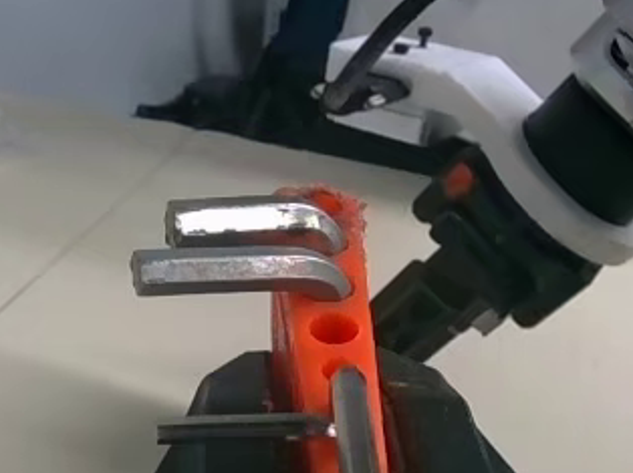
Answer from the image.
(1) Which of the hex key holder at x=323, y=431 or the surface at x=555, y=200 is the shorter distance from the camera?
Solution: I'd say the hex key holder at x=323, y=431.
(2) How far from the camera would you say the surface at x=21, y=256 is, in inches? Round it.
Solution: It's roughly 17 inches from the lens.
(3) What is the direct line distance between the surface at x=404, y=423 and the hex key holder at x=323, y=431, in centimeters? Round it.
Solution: About 1 centimeter.
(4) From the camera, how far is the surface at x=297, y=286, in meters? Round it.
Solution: I'd estimate 0.08 meters.
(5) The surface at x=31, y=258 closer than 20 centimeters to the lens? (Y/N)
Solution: N.
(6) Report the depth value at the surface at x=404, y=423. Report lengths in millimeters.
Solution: Maybe 74 millimeters.
